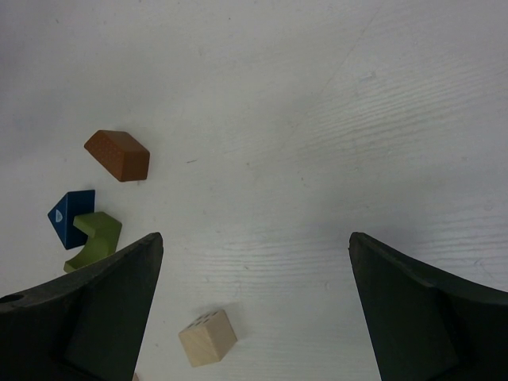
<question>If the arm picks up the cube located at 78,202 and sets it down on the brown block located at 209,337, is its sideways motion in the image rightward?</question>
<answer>yes</answer>
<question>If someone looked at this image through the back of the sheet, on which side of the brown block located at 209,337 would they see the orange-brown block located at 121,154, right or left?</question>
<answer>right</answer>
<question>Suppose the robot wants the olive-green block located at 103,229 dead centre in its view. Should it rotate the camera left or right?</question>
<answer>left</answer>
